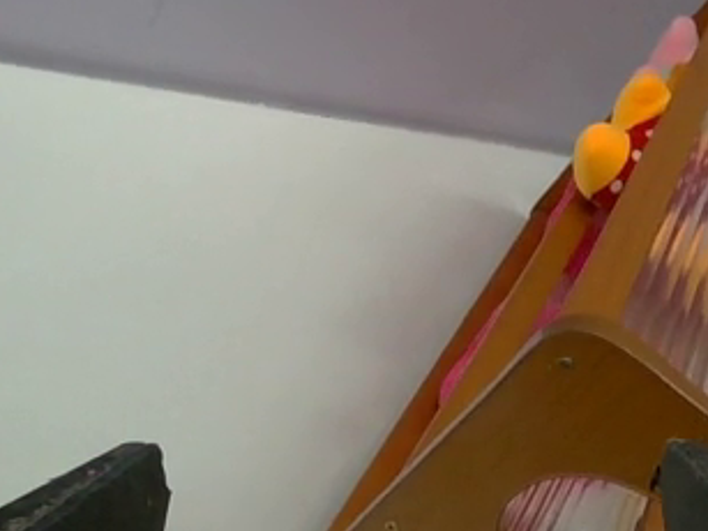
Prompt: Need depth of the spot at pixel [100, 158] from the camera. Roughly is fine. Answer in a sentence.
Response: Relative to the camera, the spot at pixel [100, 158] sits at a depth of 66 centimeters.

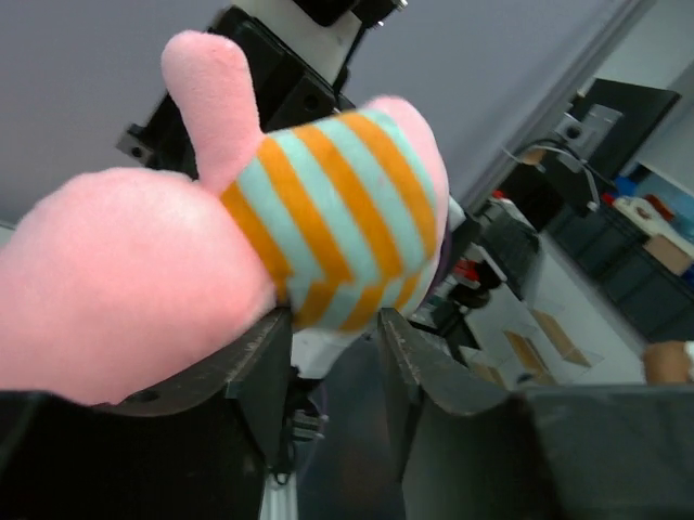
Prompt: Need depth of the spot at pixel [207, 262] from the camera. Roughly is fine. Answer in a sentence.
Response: Relative to the camera, the spot at pixel [207, 262] sits at a depth of 12 centimeters.

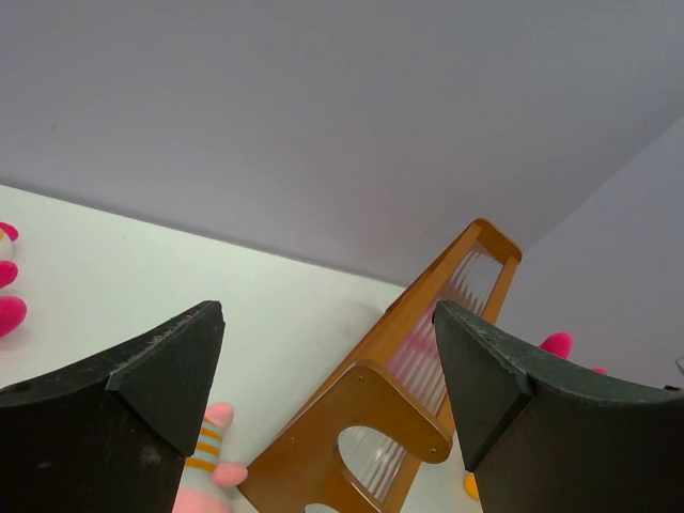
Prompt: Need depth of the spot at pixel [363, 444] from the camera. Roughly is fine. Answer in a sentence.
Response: Relative to the camera, the spot at pixel [363, 444] sits at a depth of 47 centimeters.

